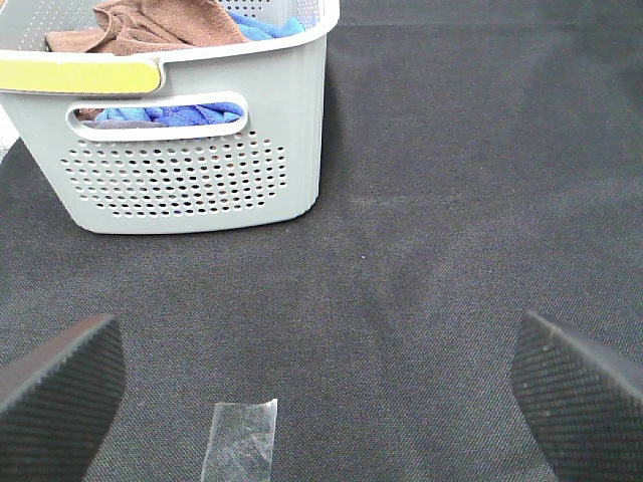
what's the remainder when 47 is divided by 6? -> 5
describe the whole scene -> A light grey basket with a yellow strip on its rim stands at the upper left, filled with brown and blue cloths. The surface under it is covered in dark woven fabric and is mostly empty, apart from a clear shiny strip near the bottom. Two dark ridged gripper fingers reach in from the left and right.
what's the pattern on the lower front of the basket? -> rows of small holes
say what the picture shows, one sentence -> A light grey plastic basket holding brown and blue cloths sits on a dark fabric surface, with gripper fingers at the lower edges.
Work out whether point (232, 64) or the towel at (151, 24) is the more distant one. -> The towel at (151, 24).
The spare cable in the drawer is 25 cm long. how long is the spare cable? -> 25 cm
